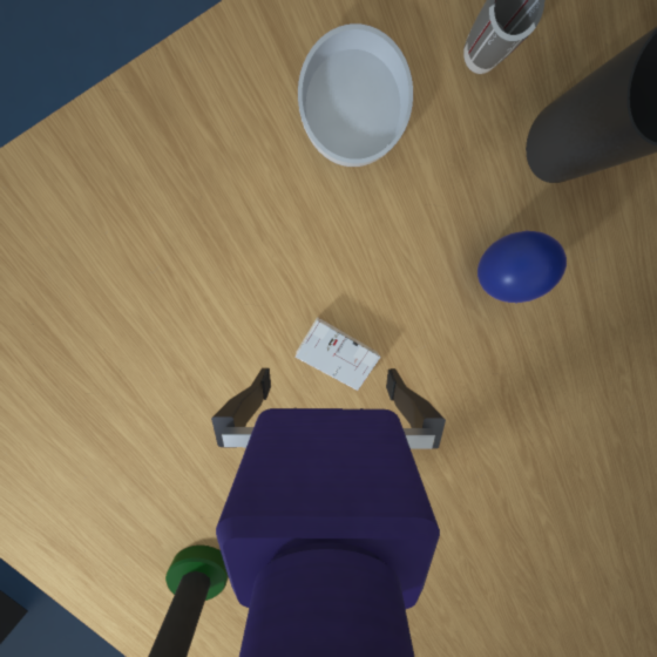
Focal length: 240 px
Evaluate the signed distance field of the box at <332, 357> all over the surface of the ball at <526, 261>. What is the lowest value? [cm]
Roughly 13.5 cm
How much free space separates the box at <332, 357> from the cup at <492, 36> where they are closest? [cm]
Roughly 28.9 cm
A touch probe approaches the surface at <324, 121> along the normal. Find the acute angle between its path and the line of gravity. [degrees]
Roughly 0°
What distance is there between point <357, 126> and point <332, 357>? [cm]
Roughly 24.2 cm
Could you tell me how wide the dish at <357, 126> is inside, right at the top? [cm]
Roughly 10.0 cm
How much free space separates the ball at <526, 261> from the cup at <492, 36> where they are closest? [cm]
Roughly 15.3 cm
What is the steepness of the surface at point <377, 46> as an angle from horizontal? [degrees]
Roughly 80°
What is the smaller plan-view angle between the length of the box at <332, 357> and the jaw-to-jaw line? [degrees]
Roughly 31°
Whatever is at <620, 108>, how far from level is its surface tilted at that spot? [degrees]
Roughly 90°
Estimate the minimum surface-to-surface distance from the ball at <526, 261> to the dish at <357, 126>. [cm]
Roughly 14.2 cm
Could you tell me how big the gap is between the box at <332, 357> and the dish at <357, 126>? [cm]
Roughly 16.0 cm
